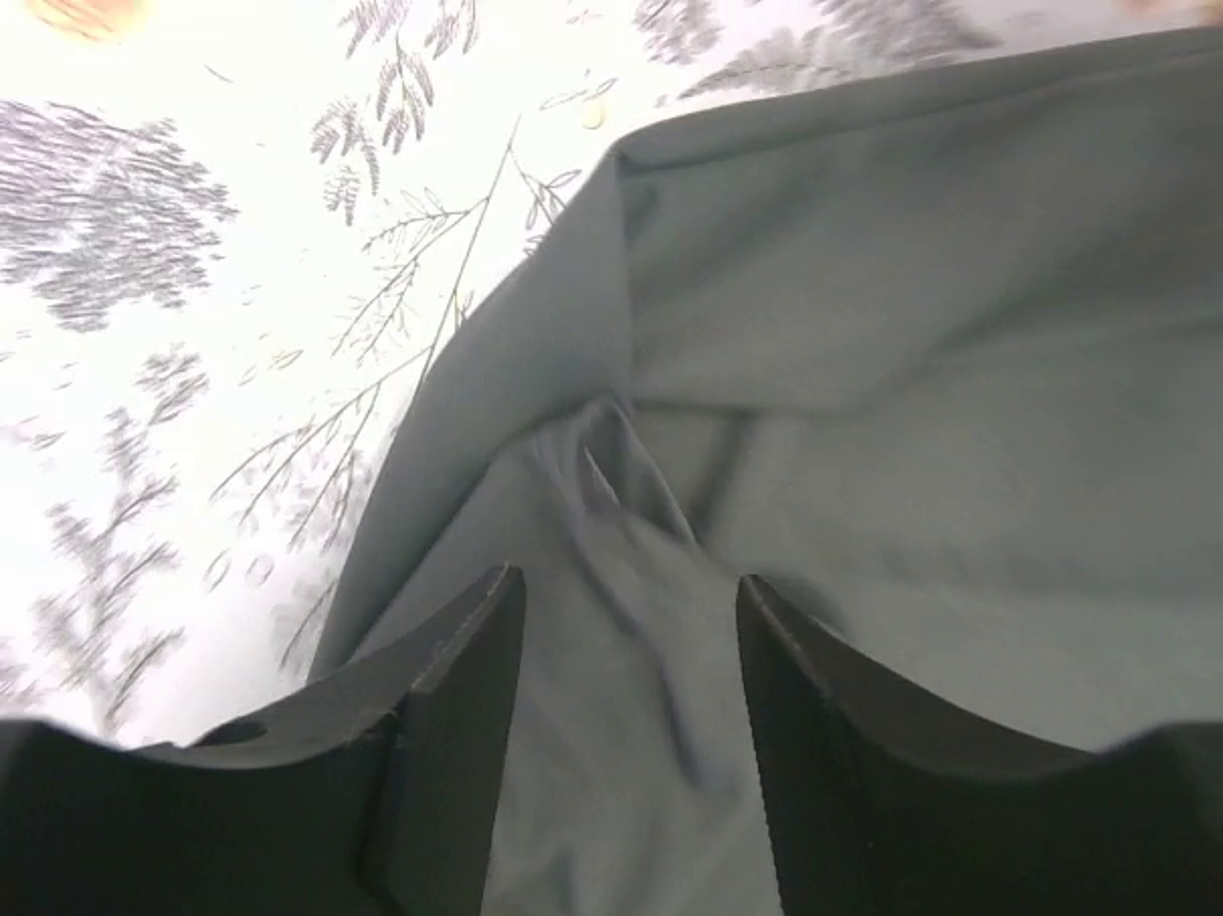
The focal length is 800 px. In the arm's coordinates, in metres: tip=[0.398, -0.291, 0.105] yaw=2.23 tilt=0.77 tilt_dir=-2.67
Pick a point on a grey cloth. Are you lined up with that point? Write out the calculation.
Grey cloth: pixel (918, 348)
Going straight down, the gripper lands at: (579, 523)
Offset right in the picture ≈ 0.105 m
Offset up in the picture ≈ 0.050 m
Picture right, in the arm's axes = (cos(yaw), sin(yaw)) = (cos(2.23), sin(2.23)) = (-0.612, 0.790)
Picture up, in the arm's axes = (-sin(yaw), cos(yaw)) = (-0.790, -0.612)
Move = offset right · picture right + offset up · picture up = 0.105 · (-0.612, 0.790) + 0.050 · (-0.790, -0.612) = (-0.104, 0.052) m
Goal = tip + move = (0.398, -0.291) + (-0.104, 0.052) = (0.294, -0.239) m
Distance to move = √((-0.104)² + 0.052²) = 0.116 m
Lined up (within 0.02 m)? 0.116 ≥ 0.02, so no
